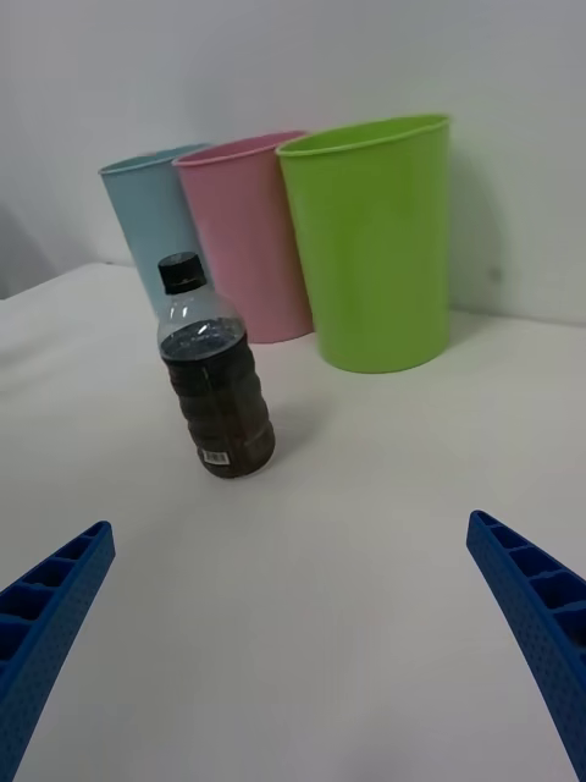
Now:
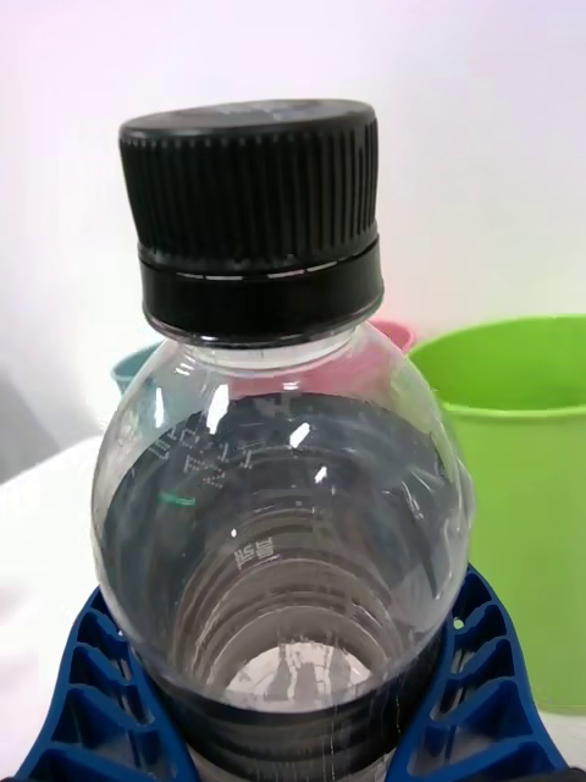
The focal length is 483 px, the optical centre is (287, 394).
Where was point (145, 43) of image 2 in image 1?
out of view
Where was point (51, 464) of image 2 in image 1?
[55, 281]
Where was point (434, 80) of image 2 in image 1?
out of view
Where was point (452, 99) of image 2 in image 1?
out of view
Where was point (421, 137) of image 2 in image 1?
out of view
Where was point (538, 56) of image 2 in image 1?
out of view
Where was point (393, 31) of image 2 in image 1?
out of view
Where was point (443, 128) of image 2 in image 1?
out of view
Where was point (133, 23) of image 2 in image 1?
out of view
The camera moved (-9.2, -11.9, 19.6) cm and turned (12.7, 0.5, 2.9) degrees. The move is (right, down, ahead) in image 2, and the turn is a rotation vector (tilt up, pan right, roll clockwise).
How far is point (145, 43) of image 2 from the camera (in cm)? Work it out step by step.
Match in image 1: out of view, so can't triangulate
Estimated depth ≈ 49.2 cm
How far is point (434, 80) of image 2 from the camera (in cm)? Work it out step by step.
Match in image 1: out of view, so can't triangulate
Estimated depth ≈ 35.0 cm
